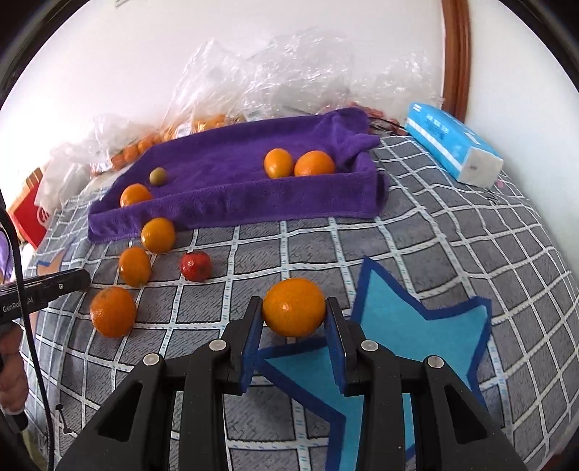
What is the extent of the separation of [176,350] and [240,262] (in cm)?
8.2

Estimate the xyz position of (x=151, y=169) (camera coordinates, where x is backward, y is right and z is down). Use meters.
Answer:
(-0.295, -0.233, -0.127)

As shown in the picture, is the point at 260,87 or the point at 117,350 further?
the point at 260,87

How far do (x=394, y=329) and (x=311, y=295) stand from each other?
6.2 centimetres

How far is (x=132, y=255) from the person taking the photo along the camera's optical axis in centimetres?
15.2

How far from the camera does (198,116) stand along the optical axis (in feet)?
1.19

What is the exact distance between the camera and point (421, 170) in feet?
0.75

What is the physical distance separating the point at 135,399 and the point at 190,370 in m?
0.02

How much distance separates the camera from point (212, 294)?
151 mm

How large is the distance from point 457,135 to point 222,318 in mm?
316

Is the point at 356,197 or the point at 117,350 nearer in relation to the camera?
the point at 117,350

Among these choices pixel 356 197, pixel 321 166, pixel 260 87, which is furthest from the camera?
pixel 260 87

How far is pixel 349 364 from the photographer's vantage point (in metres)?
0.07

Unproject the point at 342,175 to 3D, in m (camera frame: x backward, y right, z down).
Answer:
(-0.177, 0.041, -0.059)

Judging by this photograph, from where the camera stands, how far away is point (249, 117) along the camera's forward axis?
0.35 meters

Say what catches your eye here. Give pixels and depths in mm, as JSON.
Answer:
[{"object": "blue tissue pack", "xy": [452, 145], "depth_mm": 207}]

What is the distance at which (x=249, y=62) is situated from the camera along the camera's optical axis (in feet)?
1.10

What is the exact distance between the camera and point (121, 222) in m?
0.19
